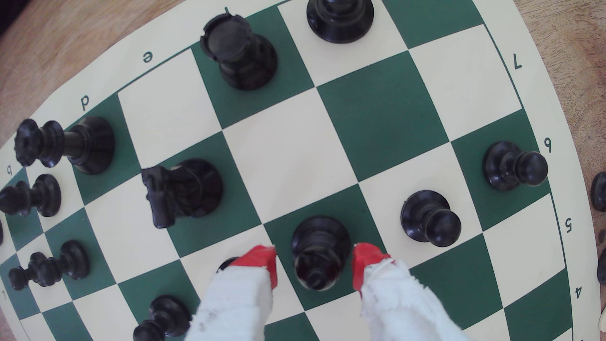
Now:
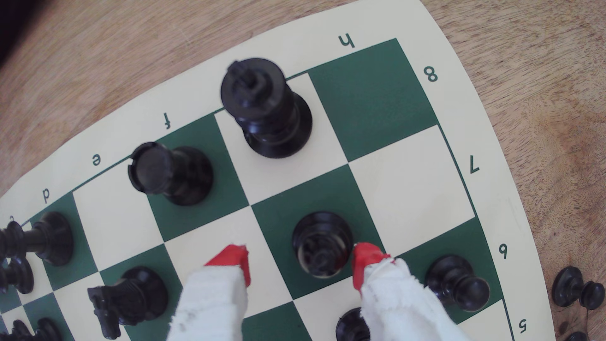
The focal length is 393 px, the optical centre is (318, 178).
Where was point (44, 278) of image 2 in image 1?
[74, 193]
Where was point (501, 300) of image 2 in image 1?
[549, 194]
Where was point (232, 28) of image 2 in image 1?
out of view
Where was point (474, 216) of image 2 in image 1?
[521, 108]
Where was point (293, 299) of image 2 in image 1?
[358, 182]
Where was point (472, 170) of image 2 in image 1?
[516, 66]
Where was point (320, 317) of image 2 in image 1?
[384, 202]
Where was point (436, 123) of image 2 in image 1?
[482, 23]
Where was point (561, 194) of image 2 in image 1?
[591, 102]
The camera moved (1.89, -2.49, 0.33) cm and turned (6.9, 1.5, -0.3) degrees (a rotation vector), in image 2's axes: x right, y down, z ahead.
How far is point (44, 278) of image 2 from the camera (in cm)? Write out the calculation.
Match in image 1: (74, 193)
Lens distortion: too large to triangulate
Depth ≈ 13.2 cm
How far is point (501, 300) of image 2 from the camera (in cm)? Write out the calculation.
Match in image 1: (549, 194)
Lens distortion: too large to triangulate
Depth ≈ 13.0 cm
